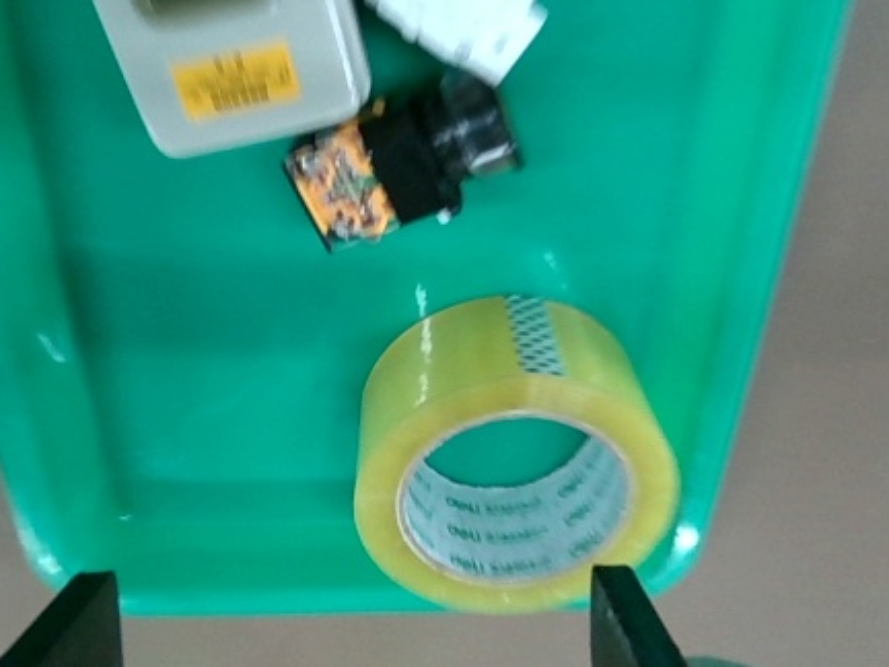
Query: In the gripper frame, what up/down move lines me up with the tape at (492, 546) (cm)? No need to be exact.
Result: 5 centimetres down.
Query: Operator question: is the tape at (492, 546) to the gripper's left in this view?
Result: No.
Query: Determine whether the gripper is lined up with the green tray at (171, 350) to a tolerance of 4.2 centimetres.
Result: No.
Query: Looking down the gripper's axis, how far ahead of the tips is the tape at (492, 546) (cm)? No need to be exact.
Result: 14 centimetres.
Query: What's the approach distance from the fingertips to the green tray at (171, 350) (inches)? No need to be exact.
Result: 5 inches.
